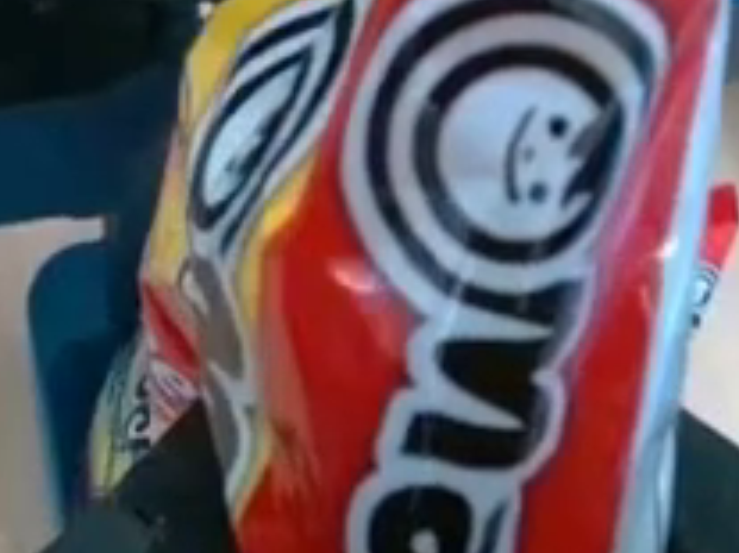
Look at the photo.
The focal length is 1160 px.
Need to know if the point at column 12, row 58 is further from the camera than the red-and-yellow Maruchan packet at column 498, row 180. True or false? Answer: true
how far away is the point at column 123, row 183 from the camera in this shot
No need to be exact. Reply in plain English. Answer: Roughly 213 mm.
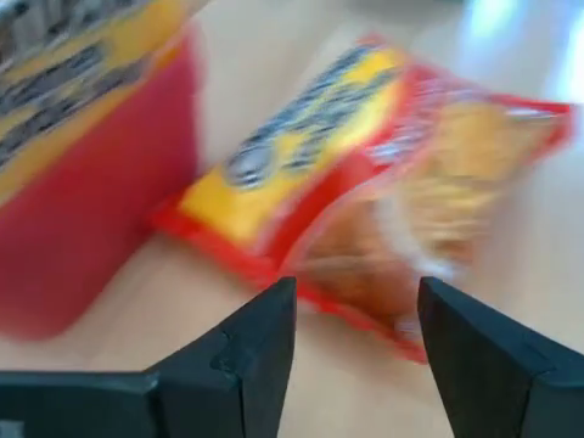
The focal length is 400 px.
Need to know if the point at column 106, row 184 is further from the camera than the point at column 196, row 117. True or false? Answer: false
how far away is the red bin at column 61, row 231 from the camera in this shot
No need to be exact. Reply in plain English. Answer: Roughly 122 mm.
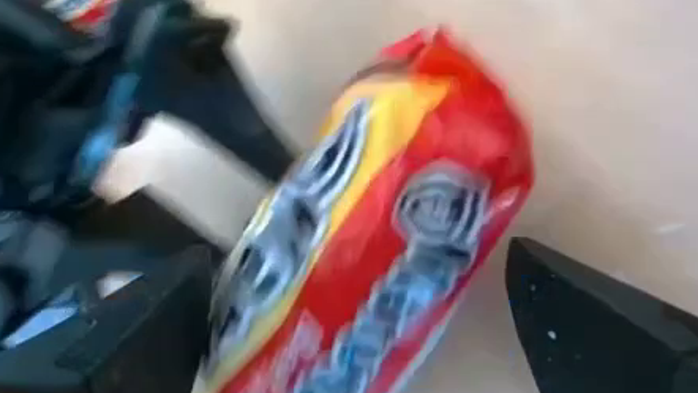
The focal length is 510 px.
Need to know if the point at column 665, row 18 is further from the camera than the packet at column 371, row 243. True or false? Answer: true
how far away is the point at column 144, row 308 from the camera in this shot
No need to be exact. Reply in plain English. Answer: Roughly 72 mm.
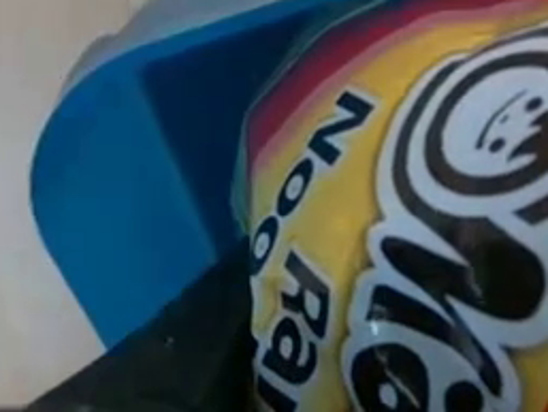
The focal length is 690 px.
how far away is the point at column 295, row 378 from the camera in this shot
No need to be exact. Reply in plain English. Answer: Roughly 68 mm.
